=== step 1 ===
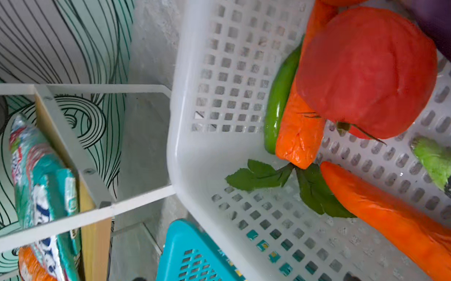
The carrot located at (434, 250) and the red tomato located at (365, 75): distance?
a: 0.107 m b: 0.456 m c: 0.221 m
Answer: a
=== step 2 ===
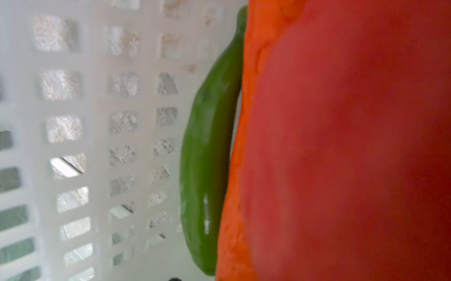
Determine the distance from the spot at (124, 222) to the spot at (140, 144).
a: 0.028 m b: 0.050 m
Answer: a
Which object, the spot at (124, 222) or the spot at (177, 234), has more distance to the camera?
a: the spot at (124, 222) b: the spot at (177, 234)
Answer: b
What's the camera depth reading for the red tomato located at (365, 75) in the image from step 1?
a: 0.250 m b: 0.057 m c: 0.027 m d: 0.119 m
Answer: d
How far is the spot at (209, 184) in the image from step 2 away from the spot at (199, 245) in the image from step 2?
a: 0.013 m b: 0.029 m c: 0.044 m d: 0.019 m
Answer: b
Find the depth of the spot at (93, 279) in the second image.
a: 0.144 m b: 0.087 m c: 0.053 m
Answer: b
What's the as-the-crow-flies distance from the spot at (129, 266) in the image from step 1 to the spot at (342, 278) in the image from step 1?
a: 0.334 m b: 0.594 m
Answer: b
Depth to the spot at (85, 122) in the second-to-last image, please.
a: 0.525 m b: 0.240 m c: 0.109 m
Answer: a
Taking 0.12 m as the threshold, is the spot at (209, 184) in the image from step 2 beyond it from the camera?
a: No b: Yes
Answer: a
